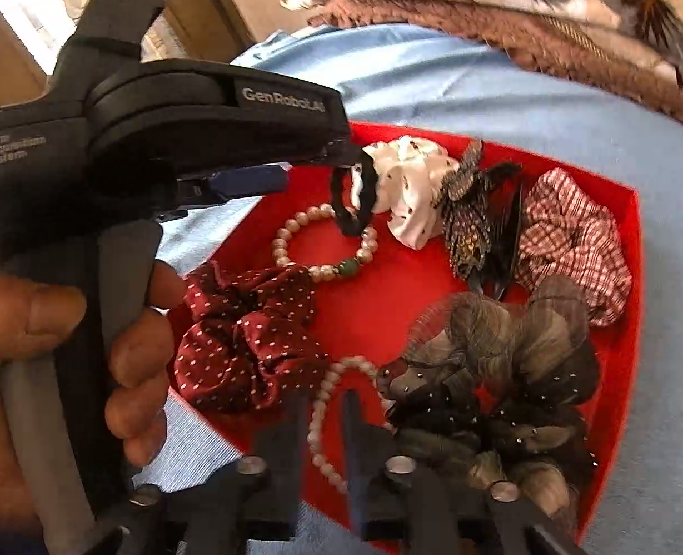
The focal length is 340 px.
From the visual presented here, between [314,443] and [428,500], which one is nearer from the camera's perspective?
[428,500]

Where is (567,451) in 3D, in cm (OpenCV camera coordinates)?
(8.3, 5.9, 9.1)

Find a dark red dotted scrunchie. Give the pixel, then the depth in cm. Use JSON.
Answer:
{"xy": [242, 337], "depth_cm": 16.6}

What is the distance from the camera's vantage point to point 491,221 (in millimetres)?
159

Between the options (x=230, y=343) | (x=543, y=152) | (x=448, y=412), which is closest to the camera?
(x=448, y=412)

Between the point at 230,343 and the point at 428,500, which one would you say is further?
the point at 230,343

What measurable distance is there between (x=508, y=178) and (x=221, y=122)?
0.166m

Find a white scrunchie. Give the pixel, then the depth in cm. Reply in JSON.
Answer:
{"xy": [414, 187], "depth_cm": 17.7}

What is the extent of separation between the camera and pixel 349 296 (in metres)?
0.197

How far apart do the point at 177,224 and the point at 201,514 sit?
0.964 ft

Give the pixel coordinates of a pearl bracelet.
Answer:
(325,270)

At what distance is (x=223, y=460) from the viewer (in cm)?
15.5

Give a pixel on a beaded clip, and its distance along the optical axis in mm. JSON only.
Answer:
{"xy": [464, 226], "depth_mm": 166}

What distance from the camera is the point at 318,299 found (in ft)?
0.658

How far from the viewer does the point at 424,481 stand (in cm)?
7.1

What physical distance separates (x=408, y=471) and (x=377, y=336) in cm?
10.5

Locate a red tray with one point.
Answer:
(632, 311)

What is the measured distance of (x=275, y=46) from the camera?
54.1 cm

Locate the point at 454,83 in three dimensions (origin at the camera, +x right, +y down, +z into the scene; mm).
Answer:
(134, -227, 336)

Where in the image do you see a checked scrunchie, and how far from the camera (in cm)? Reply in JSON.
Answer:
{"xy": [575, 237], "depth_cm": 15.6}

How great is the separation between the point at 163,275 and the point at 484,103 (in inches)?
13.08

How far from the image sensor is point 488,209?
159mm

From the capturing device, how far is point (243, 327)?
0.165 meters
